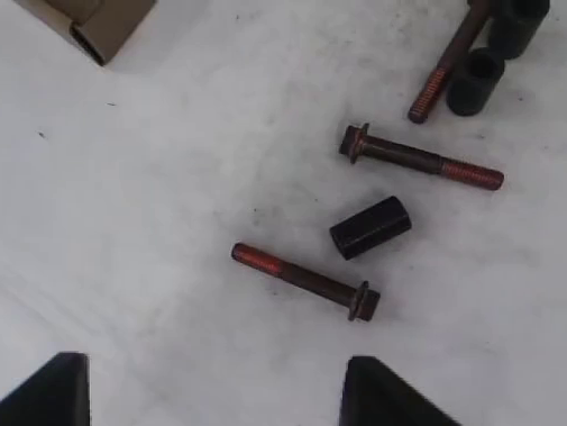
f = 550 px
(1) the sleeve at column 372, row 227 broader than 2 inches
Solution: no
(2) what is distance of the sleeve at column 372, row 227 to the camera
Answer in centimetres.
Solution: 25.7 centimetres
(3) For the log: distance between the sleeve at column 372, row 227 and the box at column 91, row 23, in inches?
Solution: 6.8 inches
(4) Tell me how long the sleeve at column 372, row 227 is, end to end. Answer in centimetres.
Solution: 3.5 centimetres
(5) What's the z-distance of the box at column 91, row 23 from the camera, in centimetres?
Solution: 28.4 centimetres
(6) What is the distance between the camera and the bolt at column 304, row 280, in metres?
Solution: 0.267 metres
